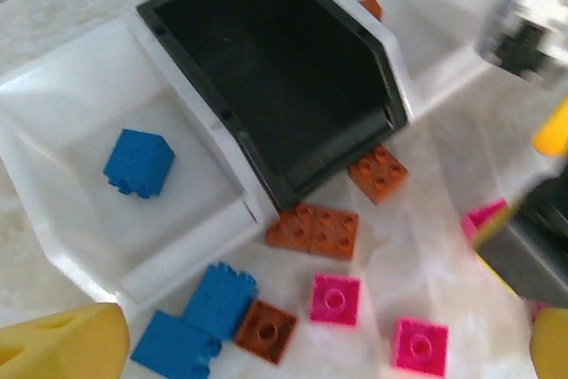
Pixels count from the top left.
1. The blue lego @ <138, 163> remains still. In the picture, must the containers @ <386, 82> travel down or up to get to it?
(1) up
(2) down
2
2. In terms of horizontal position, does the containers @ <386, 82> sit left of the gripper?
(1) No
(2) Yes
1
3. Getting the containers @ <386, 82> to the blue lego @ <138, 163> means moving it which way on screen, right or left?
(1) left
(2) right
1
